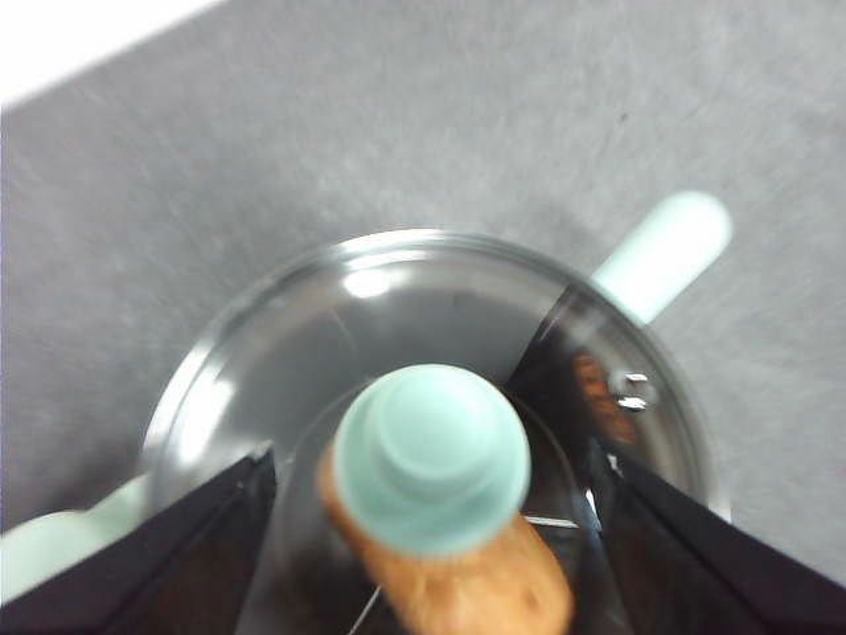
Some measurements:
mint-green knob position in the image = (432, 458)
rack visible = No
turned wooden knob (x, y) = Turned wooden knob not visible
